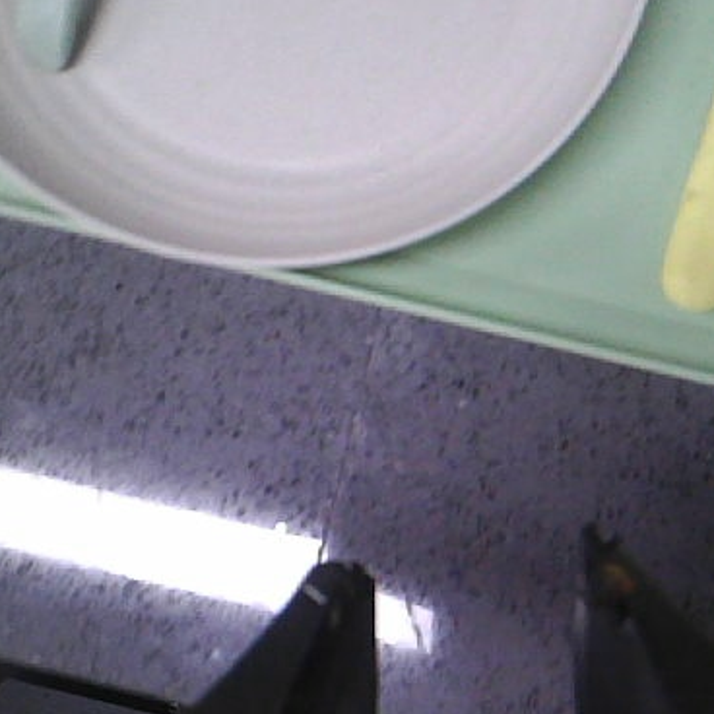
### tcp to the tray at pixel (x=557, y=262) along the approach axis, how far
No need to be exact.
About 19 centimetres

### Tool tip moves 30 centimetres along its heading. Still short of the plate at pixel (x=290, y=92) afterwards? Reply YES or NO.
NO

### Relative to the claw's center line in the wrist camera, how far up or down is the plate at pixel (x=290, y=92)? No need to be exact.
5 centimetres up

### Must the jaws be moved left so they line up with the plate at pixel (x=290, y=92)? Reply YES or NO.
YES

